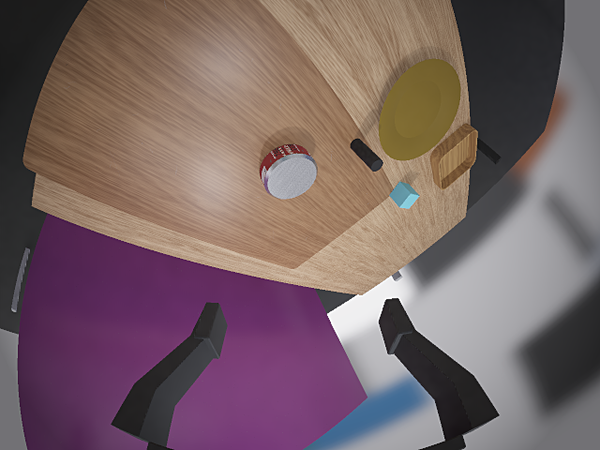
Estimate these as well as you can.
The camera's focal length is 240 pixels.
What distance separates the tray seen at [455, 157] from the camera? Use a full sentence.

In this image, the depth of the tray seen at [455, 157] is roughly 536 millimeters.

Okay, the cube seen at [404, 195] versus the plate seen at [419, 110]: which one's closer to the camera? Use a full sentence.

Between the plate seen at [419, 110] and the cube seen at [404, 195], the nearer to the camera turns out to be the plate.

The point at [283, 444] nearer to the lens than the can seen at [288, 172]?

no

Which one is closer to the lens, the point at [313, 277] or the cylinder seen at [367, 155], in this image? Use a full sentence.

Of the point at [313, 277] and the cylinder seen at [367, 155], the one in front from the camera's view is the cylinder seen at [367, 155].

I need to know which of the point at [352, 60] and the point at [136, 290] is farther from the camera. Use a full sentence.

In this photo, of the point at [352, 60] and the point at [136, 290], the more distant one is the point at [136, 290].

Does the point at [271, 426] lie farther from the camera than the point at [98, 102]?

yes

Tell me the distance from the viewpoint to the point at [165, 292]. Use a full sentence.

Looking through the camera, the point at [165, 292] is about 591 millimeters away.

